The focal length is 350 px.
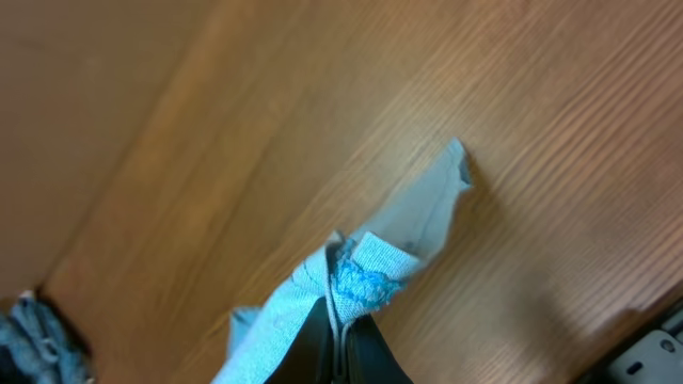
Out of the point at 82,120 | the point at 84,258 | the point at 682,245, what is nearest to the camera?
the point at 682,245

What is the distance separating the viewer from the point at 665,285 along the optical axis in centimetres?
34.2

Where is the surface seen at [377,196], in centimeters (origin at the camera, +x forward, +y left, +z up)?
(46.6, -5.2, -0.8)

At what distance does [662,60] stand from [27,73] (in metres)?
0.766

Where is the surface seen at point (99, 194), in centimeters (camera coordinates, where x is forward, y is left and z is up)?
(69.5, 48.3, -0.8)

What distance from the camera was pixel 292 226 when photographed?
517 mm

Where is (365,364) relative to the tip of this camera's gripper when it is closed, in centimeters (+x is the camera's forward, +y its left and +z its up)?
(-3.5, -0.5, 0.5)

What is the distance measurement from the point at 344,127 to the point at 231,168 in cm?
20.7

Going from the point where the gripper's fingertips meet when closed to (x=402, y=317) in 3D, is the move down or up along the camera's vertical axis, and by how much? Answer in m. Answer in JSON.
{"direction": "down", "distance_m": 0.129}

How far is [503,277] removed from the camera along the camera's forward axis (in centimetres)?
40.1

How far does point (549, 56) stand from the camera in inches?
15.36

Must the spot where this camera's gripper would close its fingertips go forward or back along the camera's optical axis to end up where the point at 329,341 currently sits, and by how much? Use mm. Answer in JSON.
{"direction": "back", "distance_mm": 25}

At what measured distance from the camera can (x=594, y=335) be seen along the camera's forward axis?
36.2 cm

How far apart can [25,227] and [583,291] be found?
2.890 feet

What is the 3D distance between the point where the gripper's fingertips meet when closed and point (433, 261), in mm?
363

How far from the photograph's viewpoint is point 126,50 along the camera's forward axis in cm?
54.1

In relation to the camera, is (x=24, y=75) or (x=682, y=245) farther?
(x=24, y=75)

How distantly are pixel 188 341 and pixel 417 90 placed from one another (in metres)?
0.551

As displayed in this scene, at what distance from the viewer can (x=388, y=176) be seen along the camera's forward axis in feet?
1.511

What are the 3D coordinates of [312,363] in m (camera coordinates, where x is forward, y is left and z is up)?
(0.060, 0.005, -0.030)

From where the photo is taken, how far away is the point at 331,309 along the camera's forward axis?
0.268 ft

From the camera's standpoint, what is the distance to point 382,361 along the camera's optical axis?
2.37 inches

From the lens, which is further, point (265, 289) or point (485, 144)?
point (265, 289)

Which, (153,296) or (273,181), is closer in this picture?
(273,181)

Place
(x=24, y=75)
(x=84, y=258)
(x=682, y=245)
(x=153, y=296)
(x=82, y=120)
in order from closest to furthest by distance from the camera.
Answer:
1. (x=682, y=245)
2. (x=24, y=75)
3. (x=82, y=120)
4. (x=153, y=296)
5. (x=84, y=258)

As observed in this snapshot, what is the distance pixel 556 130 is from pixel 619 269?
159mm

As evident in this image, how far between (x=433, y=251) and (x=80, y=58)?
569 millimetres
